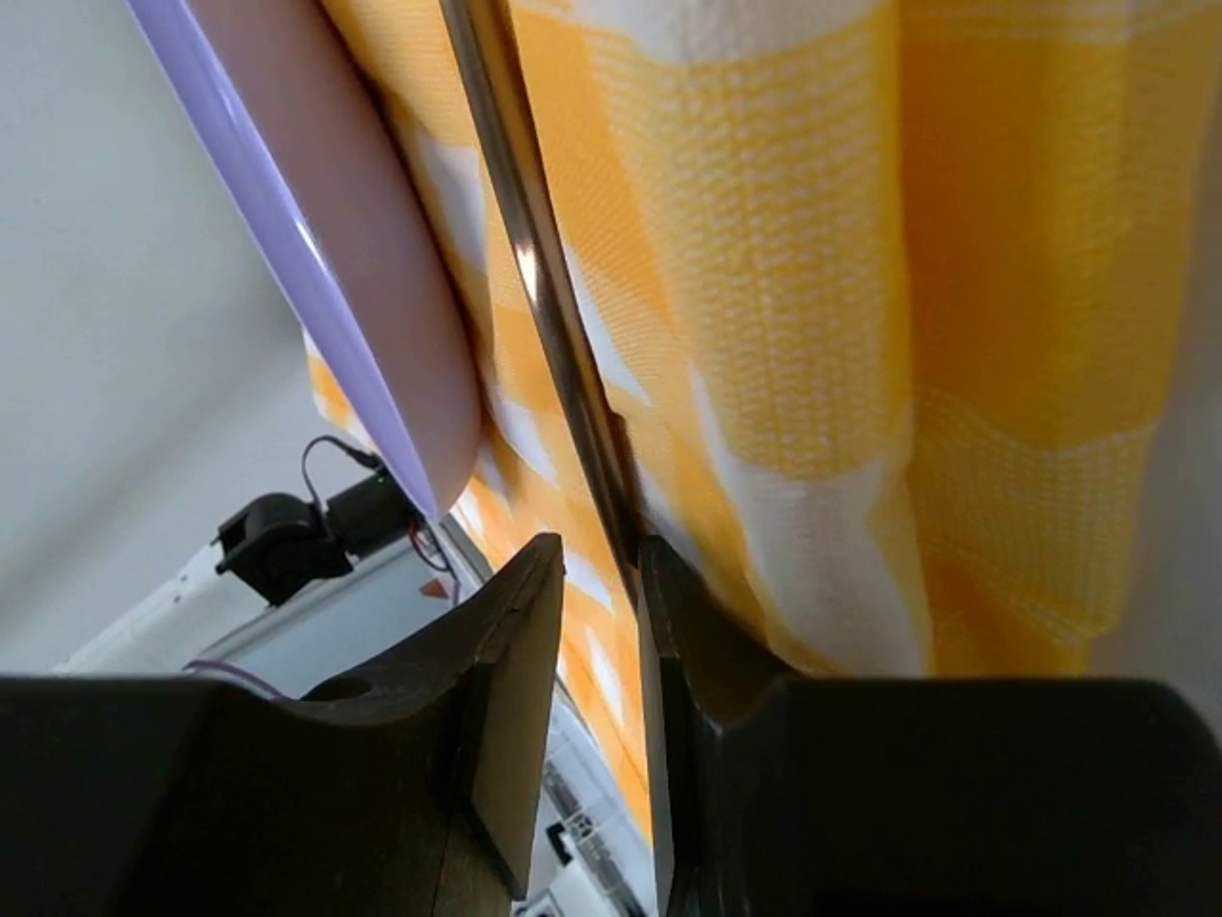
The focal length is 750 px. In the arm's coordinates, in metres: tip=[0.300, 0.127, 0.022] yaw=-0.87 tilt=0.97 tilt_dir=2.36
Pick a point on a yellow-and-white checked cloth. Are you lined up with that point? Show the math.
Yellow-and-white checked cloth: at (875, 373)
Where the gripper would land if lowered vertically: (610, 542)
Error right in the image: about 0.044 m
Error up in the image: about 0.092 m
Image right, in the arm's axes = (cos(yaw), sin(yaw)) = (cos(-0.87), sin(-0.87)) = (0.645, -0.764)
Image up, in the arm's axes = (-sin(yaw), cos(yaw)) = (0.764, 0.645)
Move = error right * image right + error up * image up = 0.044 * (0.645, -0.764) + 0.092 * (0.764, 0.645) = (0.099, 0.026) m
Target = tip + move = (0.300, 0.127) + (0.099, 0.026) = (0.399, 0.153) m
Distance to move = sqrt(0.099^2 + 0.026^2) = 0.102 m
Lined up (within 0.02 m)? 0.102 >= 0.02, so no
